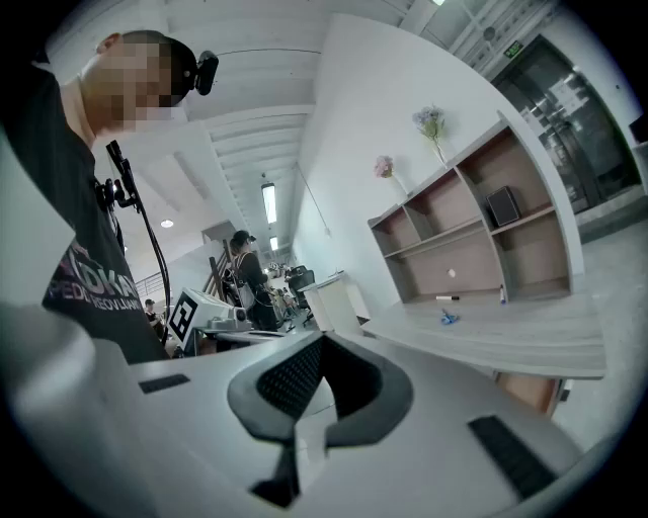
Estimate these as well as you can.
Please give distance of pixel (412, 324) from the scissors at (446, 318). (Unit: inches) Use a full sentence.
The vector from pixel (412, 324) to the scissors at (446, 318) has a length of 6.0 inches.
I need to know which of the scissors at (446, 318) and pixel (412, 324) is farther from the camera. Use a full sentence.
Of the scissors at (446, 318) and pixel (412, 324), the one with the larger depth is pixel (412, 324).
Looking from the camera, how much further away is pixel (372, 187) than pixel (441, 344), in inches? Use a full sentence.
From the camera, pixel (372, 187) is more distant than pixel (441, 344) by 25.0 inches.
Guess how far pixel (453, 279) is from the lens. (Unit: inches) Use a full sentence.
The camera sees pixel (453, 279) at a depth of 25.3 inches.
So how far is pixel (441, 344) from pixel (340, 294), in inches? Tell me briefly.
Straight-line distance, pixel (441, 344) to pixel (340, 294): 46.8 inches.
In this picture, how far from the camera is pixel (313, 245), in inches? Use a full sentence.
In camera coordinates, pixel (313, 245) has a depth of 109.0 inches.
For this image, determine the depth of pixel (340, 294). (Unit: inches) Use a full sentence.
Along the camera's viewing axis, pixel (340, 294) is 61.0 inches out.
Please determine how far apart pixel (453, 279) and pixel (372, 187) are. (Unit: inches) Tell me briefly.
Straight-line distance, pixel (453, 279) to pixel (372, 187): 31.2 inches.
